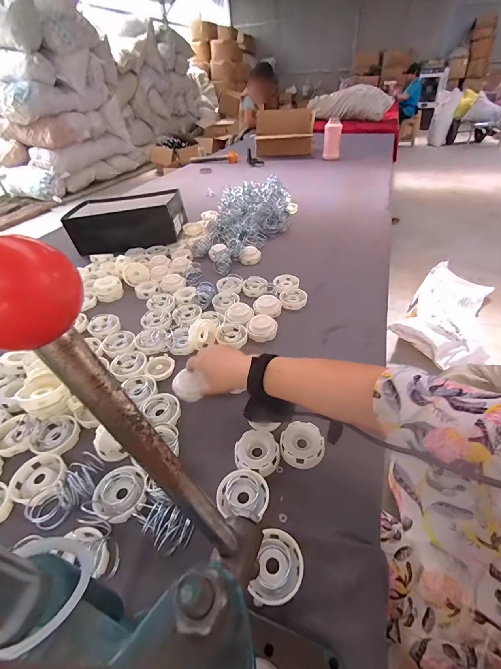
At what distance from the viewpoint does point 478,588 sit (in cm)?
24.8

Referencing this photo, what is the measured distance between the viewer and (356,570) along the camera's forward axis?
34.0cm

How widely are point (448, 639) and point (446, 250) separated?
105.75 inches

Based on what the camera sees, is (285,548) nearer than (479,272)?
Yes

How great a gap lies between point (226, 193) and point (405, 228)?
1.903 m

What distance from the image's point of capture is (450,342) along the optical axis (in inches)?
54.05

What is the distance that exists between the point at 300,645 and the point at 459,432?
25.6 centimetres

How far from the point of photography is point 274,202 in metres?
1.054

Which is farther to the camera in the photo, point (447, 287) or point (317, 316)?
point (447, 287)

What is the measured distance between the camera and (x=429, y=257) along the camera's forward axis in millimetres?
2481

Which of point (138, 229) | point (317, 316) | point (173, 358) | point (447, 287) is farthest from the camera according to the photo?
point (447, 287)

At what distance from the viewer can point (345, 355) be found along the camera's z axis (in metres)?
0.618

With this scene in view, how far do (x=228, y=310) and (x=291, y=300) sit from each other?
15.8 cm

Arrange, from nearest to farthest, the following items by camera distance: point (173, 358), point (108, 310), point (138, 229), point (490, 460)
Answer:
point (490, 460), point (173, 358), point (108, 310), point (138, 229)

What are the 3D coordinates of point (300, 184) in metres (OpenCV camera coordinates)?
(0.285, -0.860, 1.695)

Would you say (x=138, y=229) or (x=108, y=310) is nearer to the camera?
(x=108, y=310)

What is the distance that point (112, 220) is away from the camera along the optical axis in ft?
3.822

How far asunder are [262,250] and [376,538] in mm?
817

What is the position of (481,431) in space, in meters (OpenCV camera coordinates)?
(0.170, 0.070, 0.219)

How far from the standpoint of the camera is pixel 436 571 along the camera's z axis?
257 millimetres

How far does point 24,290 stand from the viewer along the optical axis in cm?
8.8

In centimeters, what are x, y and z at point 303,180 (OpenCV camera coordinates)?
(30.7, -88.5, 170.3)

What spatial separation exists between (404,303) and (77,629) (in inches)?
86.06
